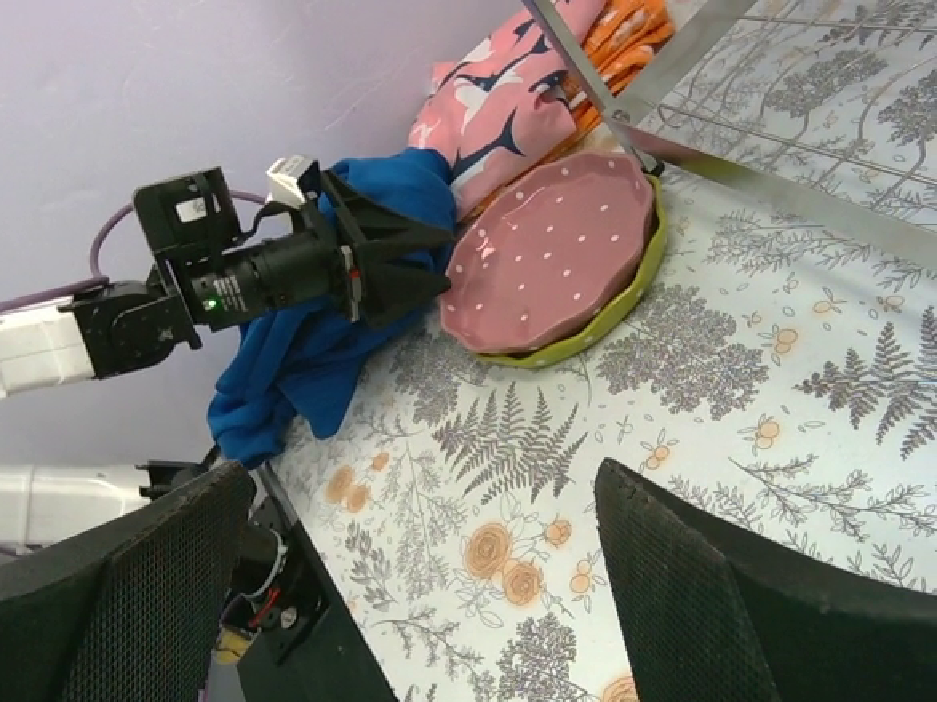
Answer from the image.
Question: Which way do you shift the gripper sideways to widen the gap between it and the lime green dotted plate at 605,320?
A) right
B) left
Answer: B

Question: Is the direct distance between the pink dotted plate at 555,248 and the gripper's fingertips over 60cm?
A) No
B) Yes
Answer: A

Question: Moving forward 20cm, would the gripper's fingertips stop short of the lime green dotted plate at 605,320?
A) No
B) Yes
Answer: B

